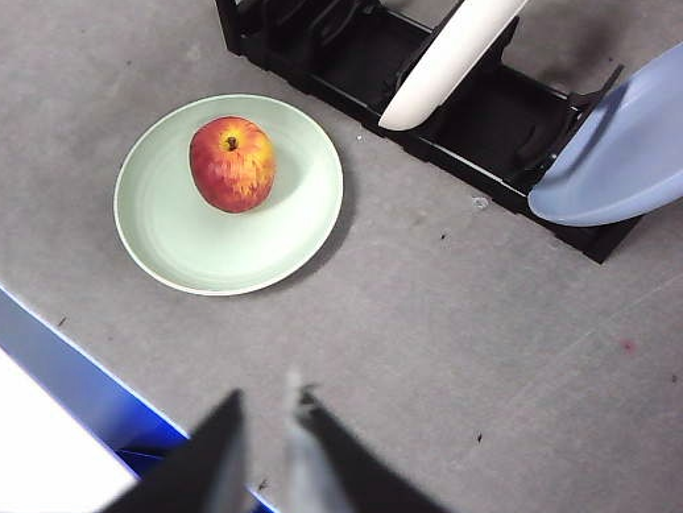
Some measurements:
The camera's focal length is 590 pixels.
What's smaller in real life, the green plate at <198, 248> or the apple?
apple
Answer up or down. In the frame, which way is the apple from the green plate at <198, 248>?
up
